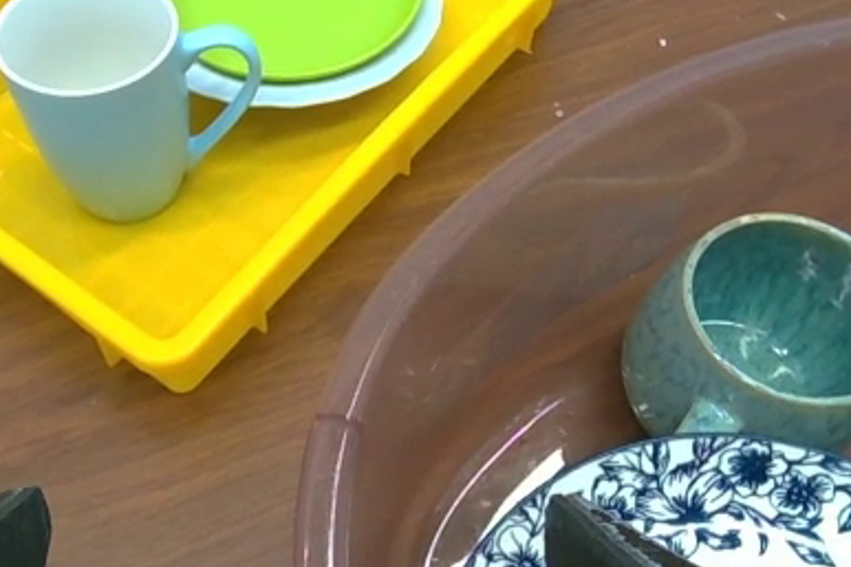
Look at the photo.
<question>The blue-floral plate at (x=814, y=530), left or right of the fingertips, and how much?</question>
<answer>18.0 centimeters right</answer>
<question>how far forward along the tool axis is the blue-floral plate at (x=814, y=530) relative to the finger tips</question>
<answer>8.1 centimeters</answer>
